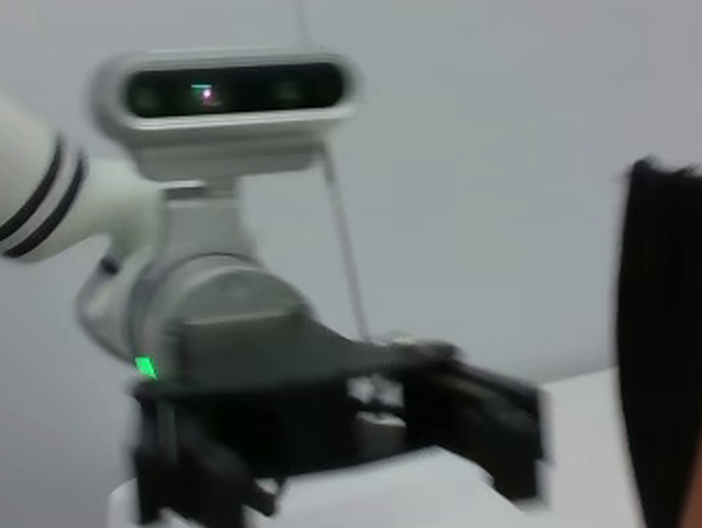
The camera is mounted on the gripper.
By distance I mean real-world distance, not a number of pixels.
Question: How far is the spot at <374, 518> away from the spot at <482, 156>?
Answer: 29.4 cm

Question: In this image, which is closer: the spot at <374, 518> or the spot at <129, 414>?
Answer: the spot at <374, 518>

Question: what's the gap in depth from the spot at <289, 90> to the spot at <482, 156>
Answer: 38.0 cm

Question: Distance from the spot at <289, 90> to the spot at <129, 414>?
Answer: 41.7 cm

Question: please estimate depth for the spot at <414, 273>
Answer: 87.5 cm

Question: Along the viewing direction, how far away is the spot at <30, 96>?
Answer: 81.9 cm

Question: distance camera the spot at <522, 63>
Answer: 86.8 cm

